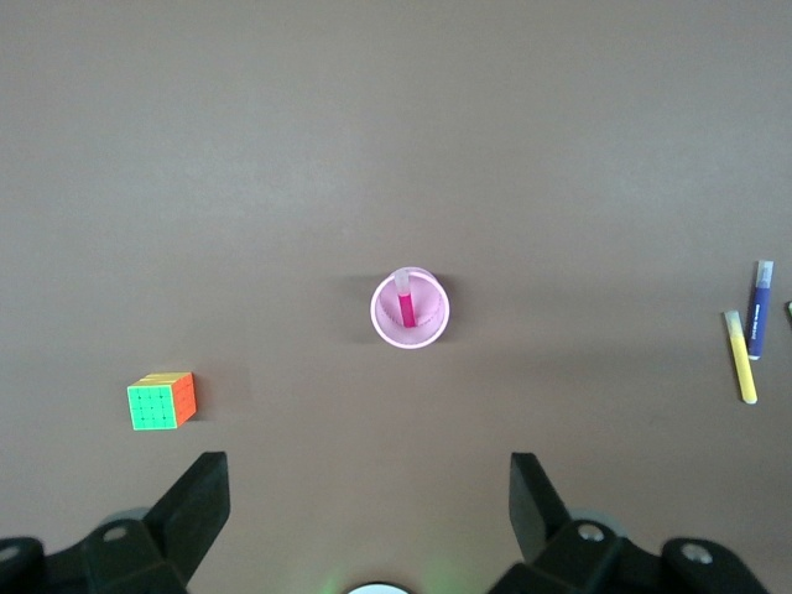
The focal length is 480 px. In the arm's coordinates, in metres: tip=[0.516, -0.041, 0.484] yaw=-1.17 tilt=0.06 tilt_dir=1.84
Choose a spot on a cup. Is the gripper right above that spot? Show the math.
Cup: pixel (427, 333)
Going straight down, the gripper lands at: (412, 322)
Error right in the picture ≈ 0.020 m
Error up in the picture ≈ -0.010 m
Picture right, in the arm's axes = (cos(yaw), sin(yaw)) = (cos(-1.17), sin(-1.17)) = (0.390, -0.921)
Picture up, in the arm's axes = (-sin(yaw), cos(yaw)) = (0.921, 0.390)
Move = error right * picture right + error up * picture up = 0.020 * (0.390, -0.921) + (-0.010) * (0.921, 0.390) = (-0.001, -0.022) m
New position = tip + move = (0.516, -0.041) + (-0.001, -0.022) = (0.515, -0.063) m
Distance to move = sqrt((-0.001)^2 + (-0.022)^2) = 0.022 m
Lined up (within 0.02 m)? 0.022 >= 0.02, so no
